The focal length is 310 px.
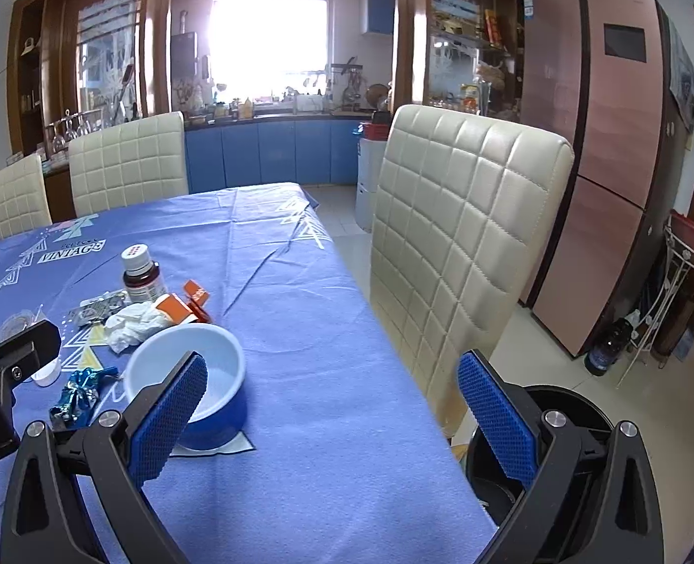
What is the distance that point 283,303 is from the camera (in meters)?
0.314

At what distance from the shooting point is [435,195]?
0.464 metres

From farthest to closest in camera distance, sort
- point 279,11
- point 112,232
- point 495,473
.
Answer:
point 279,11
point 112,232
point 495,473

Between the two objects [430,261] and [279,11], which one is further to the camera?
[279,11]

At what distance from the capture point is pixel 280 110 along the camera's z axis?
9.884 feet

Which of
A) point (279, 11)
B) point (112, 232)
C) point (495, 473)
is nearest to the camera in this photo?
point (495, 473)

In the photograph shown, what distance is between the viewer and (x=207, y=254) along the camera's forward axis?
1.276ft

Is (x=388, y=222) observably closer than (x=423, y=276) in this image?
No

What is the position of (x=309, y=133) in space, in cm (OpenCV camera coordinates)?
(-37.2, -152.4, 288.9)

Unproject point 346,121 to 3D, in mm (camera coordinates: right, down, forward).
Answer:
(10, -1684, 2919)

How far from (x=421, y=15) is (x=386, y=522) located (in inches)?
83.17

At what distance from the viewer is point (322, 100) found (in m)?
3.104

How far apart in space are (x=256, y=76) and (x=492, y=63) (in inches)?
96.95

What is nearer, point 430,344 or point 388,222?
point 430,344

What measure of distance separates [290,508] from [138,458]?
0.132 metres

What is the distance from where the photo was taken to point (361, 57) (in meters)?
2.935

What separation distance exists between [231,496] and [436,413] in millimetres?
443

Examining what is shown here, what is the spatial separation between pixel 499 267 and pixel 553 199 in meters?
0.104

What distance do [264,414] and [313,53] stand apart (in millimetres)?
3749

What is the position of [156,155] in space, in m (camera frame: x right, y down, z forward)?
(-0.511, -0.340, 0.661)

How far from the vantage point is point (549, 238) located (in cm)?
129.7

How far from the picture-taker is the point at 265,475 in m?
0.163

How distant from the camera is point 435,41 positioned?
1.495m
